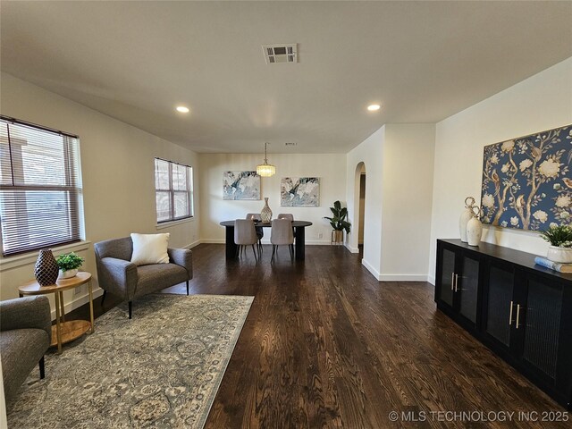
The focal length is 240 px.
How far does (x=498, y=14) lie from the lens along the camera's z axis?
145cm

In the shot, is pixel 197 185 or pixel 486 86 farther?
pixel 197 185

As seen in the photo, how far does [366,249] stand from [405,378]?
2864 mm

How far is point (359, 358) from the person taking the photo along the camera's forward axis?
80.1 inches

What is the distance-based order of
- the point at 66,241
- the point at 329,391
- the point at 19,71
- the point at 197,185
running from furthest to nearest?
1. the point at 197,185
2. the point at 66,241
3. the point at 19,71
4. the point at 329,391

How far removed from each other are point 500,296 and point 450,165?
1.89 meters

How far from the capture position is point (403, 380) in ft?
5.92

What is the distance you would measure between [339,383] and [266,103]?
2848mm

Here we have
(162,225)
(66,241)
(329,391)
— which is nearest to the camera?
(329,391)

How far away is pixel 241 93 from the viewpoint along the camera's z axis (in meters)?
2.59

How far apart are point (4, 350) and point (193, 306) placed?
165 centimetres

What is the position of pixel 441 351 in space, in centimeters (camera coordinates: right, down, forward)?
(137, 121, 214)

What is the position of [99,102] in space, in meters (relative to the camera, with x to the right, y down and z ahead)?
(-2.20, -1.33, 2.86)

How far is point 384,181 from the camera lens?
3.70m

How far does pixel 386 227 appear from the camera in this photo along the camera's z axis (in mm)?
3756

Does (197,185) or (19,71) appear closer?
(19,71)

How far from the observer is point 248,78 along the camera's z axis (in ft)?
7.39

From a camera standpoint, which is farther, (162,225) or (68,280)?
(162,225)

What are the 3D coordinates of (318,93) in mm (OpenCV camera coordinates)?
(347, -1287, 2568)

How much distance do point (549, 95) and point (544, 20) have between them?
2.82 ft

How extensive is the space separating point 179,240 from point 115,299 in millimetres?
2485

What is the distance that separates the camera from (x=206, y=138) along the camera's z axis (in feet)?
15.6

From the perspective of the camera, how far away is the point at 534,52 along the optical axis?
1.81m
